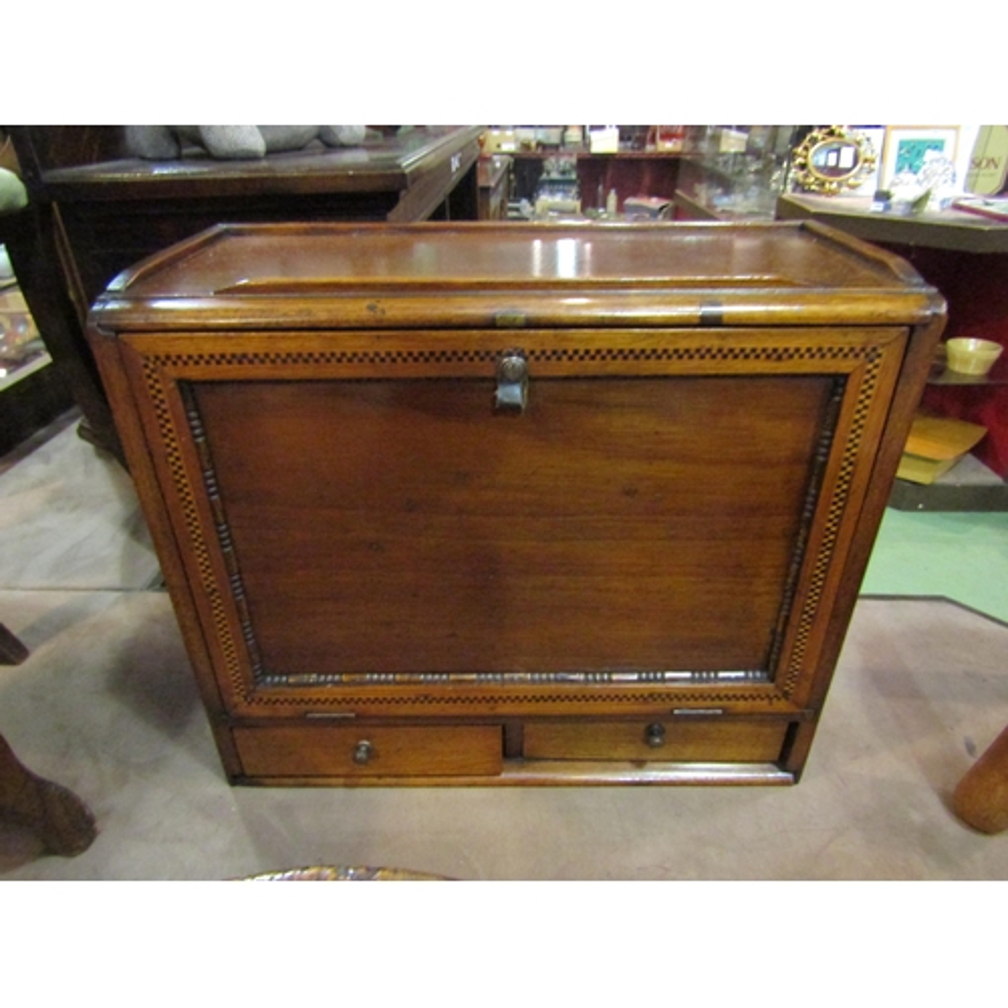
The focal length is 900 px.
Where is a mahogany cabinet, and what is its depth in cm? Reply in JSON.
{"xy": [513, 488], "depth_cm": 65.5}
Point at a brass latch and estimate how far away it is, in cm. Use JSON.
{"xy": [513, 384], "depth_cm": 59.9}
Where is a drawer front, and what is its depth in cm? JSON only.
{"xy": [369, 750], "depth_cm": 79.4}
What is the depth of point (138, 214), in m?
0.917
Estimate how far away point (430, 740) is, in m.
0.792
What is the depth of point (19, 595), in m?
1.096
